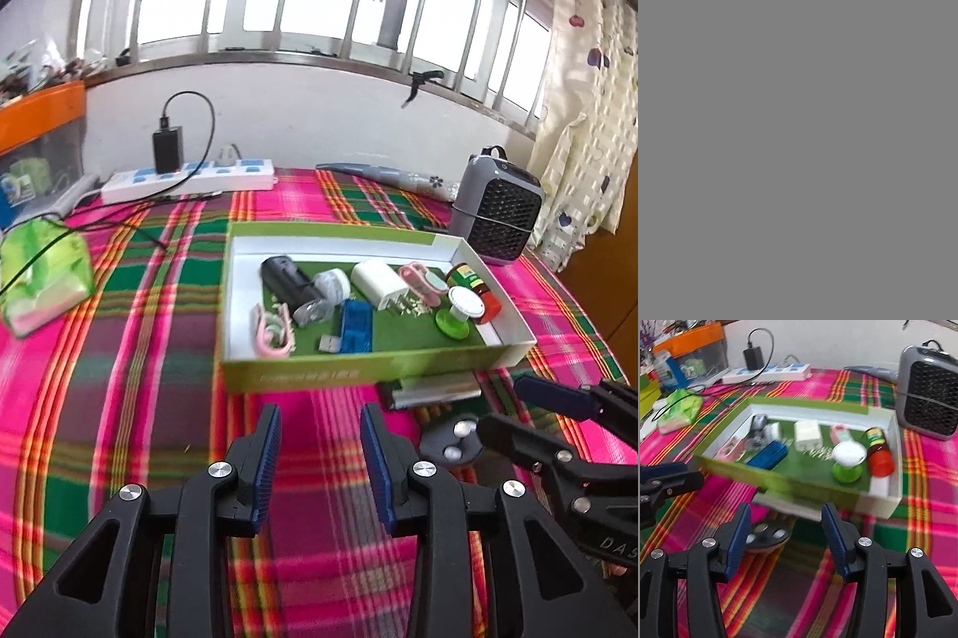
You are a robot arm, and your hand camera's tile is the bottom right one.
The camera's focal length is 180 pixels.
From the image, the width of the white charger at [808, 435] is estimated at 0.035 meters.
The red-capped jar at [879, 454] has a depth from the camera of 0.172 meters.
